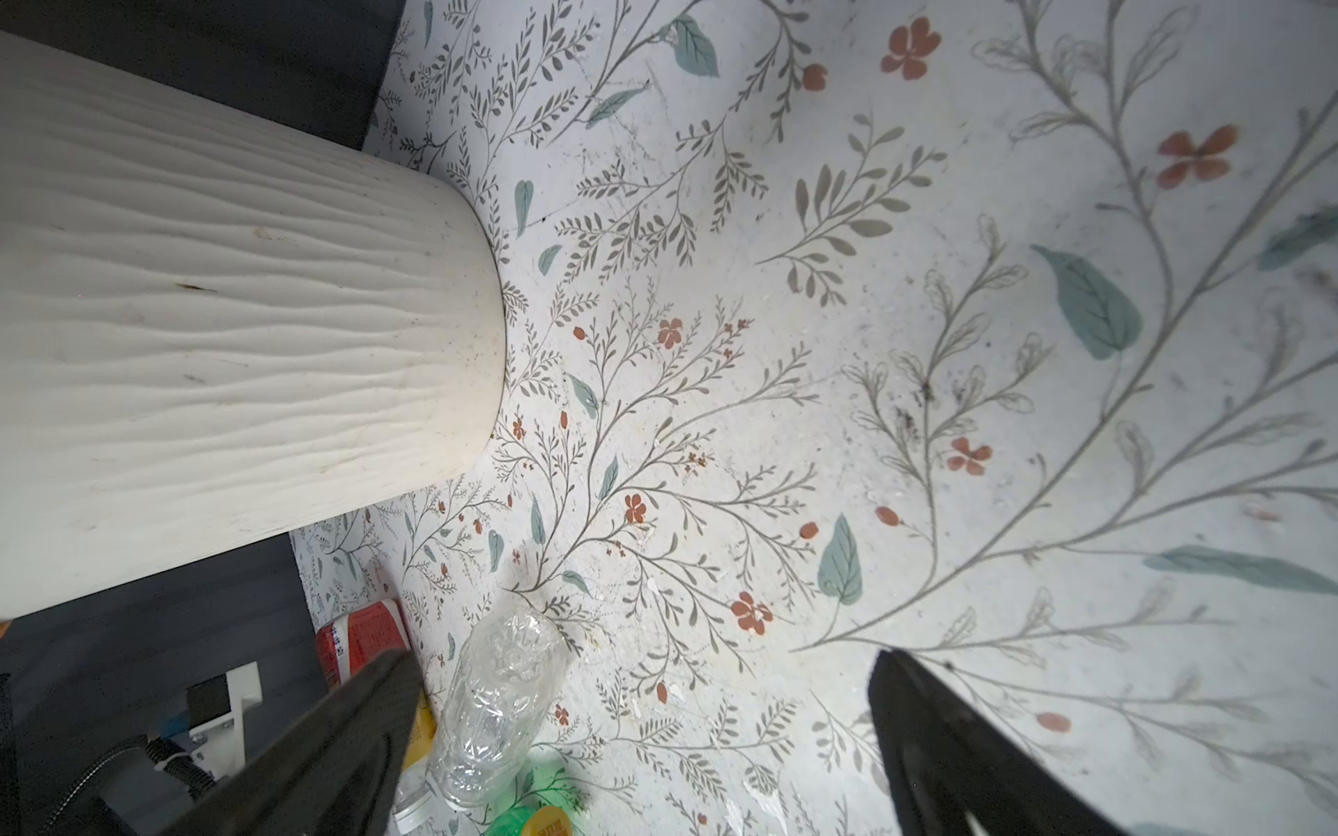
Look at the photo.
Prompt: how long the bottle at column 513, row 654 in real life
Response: approximately 5.1 inches

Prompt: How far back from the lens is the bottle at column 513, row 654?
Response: approximately 11.0 inches

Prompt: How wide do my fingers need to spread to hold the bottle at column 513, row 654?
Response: approximately 2.4 inches

